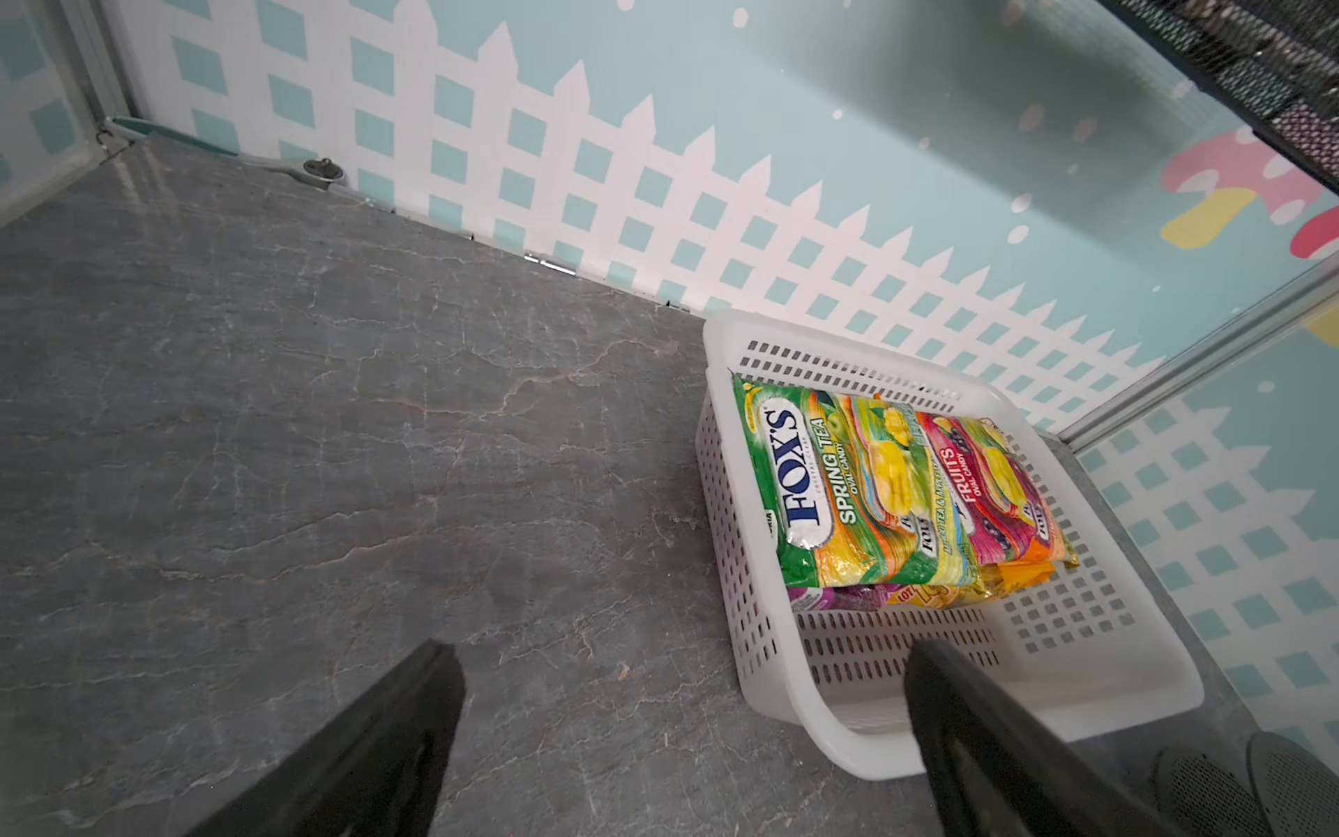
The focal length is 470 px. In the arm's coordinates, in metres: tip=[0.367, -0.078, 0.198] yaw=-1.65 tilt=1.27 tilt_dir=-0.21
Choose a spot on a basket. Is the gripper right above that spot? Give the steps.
Basket: pixel (754, 638)
Going straight down, the gripper lands at: (519, 798)
Offset right in the picture ≈ 0.104 m
Offset up in the picture ≈ 0.064 m
Picture right, in the arm's axes = (cos(yaw), sin(yaw)) = (cos(-1.65), sin(-1.65)) = (-0.079, -0.997)
Picture up, in the arm's axes = (-sin(yaw), cos(yaw)) = (0.997, -0.079)
Move = offset right · picture right + offset up · picture up = 0.104 · (-0.079, -0.997) + 0.064 · (0.997, -0.079) = (0.056, -0.109) m
Goal = tip + move = (0.367, -0.078) + (0.056, -0.109) = (0.423, -0.187) m
Distance to move = √(0.056² + (-0.109)²) = 0.123 m
Lined up (within 0.02 m)? 0.123 ≥ 0.02, so no
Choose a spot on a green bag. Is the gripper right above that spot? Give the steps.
Green bag: pixel (805, 478)
Going straight down, the gripper lands at: (519, 798)
Offset right in the picture ≈ 0.124 m
Offset up in the picture ≈ 0.140 m
Picture right, in the arm's axes = (cos(yaw), sin(yaw)) = (cos(-1.65), sin(-1.65)) = (-0.079, -0.997)
Picture up, in the arm's axes = (-sin(yaw), cos(yaw)) = (0.997, -0.079)
Move = offset right · picture right + offset up · picture up = 0.124 · (-0.079, -0.997) + 0.140 · (0.997, -0.079) = (0.130, -0.135) m
Goal = tip + move = (0.367, -0.078) + (0.130, -0.135) = (0.497, -0.213) m
Distance to move = √(0.130² + (-0.135)²) = 0.187 m
Lined up (within 0.02 m)? 0.187 ≥ 0.02, so no
